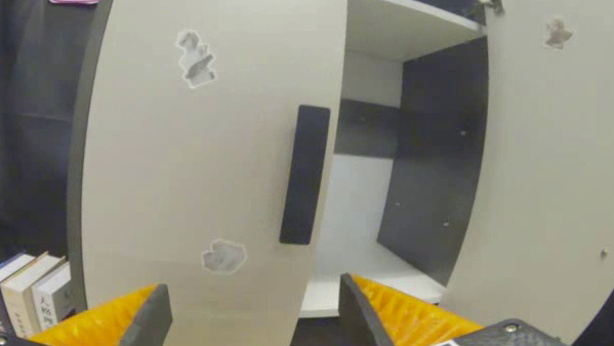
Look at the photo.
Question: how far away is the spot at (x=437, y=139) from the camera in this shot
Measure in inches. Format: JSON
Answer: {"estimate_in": 22.7}

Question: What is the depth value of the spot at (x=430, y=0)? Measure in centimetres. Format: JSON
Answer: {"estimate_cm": 56.4}

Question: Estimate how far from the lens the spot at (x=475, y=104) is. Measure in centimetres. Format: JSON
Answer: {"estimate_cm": 47.6}

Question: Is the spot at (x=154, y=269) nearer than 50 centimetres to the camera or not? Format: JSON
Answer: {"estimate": true}

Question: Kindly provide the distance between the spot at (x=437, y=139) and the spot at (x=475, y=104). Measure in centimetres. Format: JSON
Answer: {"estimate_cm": 11.8}

